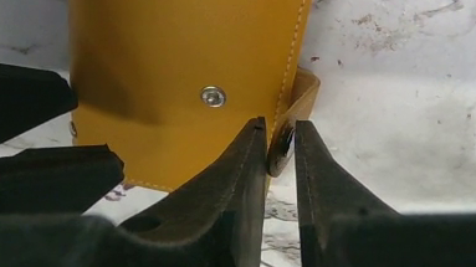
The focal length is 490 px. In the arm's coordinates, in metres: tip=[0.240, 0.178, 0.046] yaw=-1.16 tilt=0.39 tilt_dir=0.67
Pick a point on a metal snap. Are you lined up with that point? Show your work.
Metal snap: pixel (213, 96)
Where the gripper would land: (288, 104)
Gap right in the picture ≈ -0.025 m
Gap up in the picture ≈ 0.003 m
Picture right, in the arm's axes = (cos(yaw), sin(yaw)) = (cos(-1.16), sin(-1.16)) = (0.399, -0.917)
Picture up, in the arm's axes = (-sin(yaw), cos(yaw)) = (0.917, 0.399)
Move = gap right * picture right + gap up * picture up = -0.025 * (0.399, -0.917) + 0.003 * (0.917, 0.399) = (-0.007, 0.024) m
Goal = tip + move = (0.240, 0.178) + (-0.007, 0.024) = (0.233, 0.202) m
Length of the move = sqrt((-0.007)^2 + 0.024^2) = 0.025 m
Lined up (within 0.02 m)? 0.025 >= 0.02, so no
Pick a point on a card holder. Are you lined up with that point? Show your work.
Card holder: pixel (188, 11)
Where the gripper would land: (288, 104)
Gap right in the picture ≈ -0.029 m
Gap up in the picture ≈ 0.033 m
Picture right, in the arm's axes = (cos(yaw), sin(yaw)) = (cos(-1.16), sin(-1.16)) = (0.399, -0.917)
Picture up, in the arm's axes = (-sin(yaw), cos(yaw)) = (0.917, 0.399)
Move = gap right * picture right + gap up * picture up = -0.029 * (0.399, -0.917) + 0.033 * (0.917, 0.399) = (0.019, 0.040) m
Goal = tip + move = (0.240, 0.178) + (0.019, 0.040) = (0.259, 0.218) m
Length of the move = sqrt(0.019^2 + 0.040^2) = 0.044 m
Lined up (within 0.02 m)? 0.044 >= 0.02, so no
